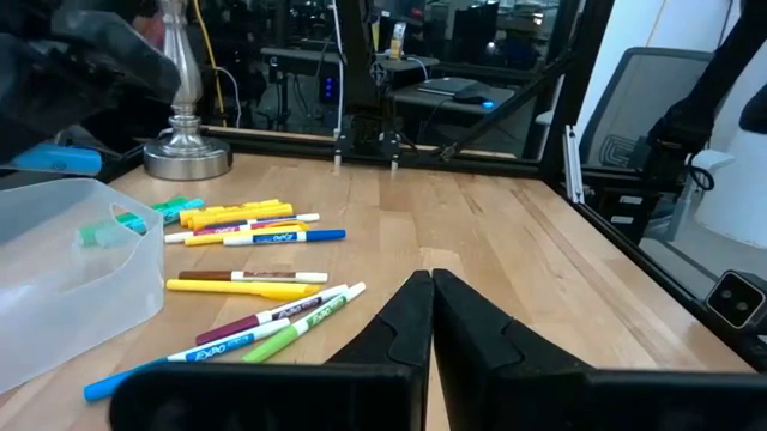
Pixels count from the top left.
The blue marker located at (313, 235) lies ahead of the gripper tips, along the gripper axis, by 13 inches.
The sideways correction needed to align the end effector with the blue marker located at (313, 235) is 4 inches left.
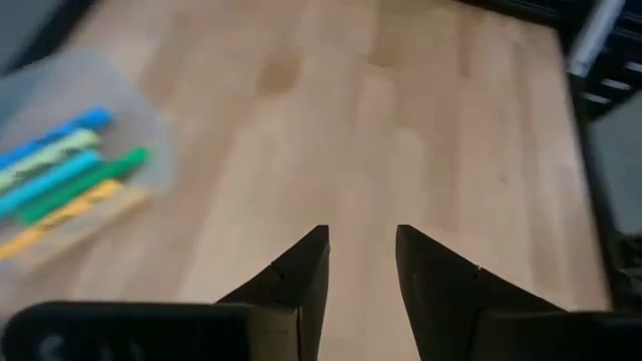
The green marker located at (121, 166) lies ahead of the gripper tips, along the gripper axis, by 9 inches.
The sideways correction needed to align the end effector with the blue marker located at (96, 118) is 10 inches left.
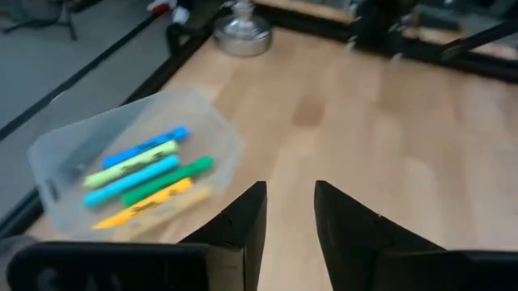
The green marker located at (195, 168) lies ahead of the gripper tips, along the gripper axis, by 9 inches.
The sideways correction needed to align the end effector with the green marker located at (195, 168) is 4 inches left.
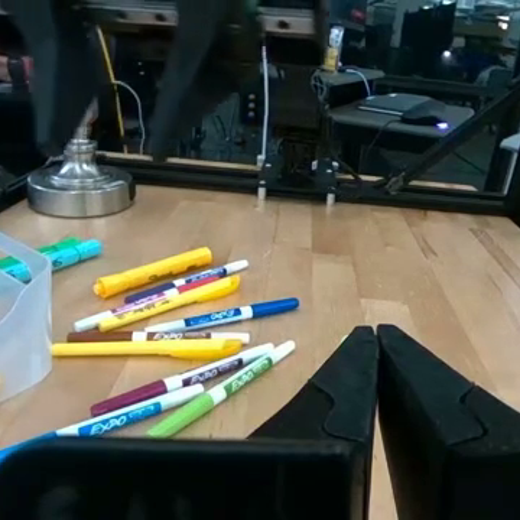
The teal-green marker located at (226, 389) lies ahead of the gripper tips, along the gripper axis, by 7 inches.
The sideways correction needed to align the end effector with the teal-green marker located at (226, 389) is 3 inches left.
